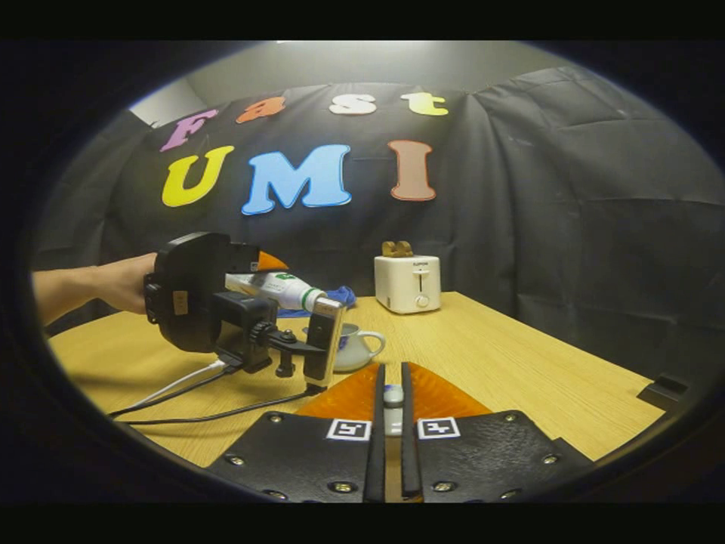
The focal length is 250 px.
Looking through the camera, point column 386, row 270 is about 22.9 in away.
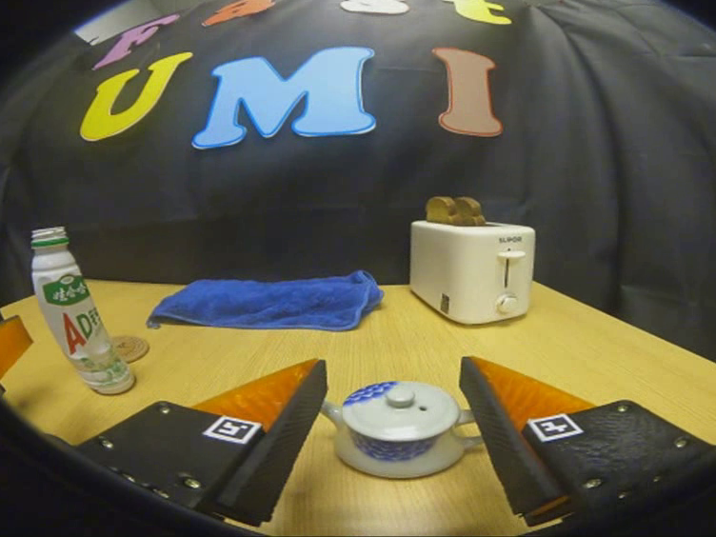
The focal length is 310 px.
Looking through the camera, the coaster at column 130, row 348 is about 11.6 in away.
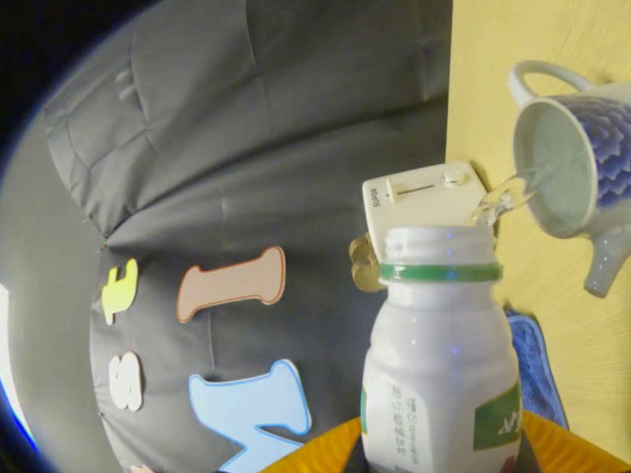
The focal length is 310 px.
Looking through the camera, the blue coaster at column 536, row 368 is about 9.5 in away.
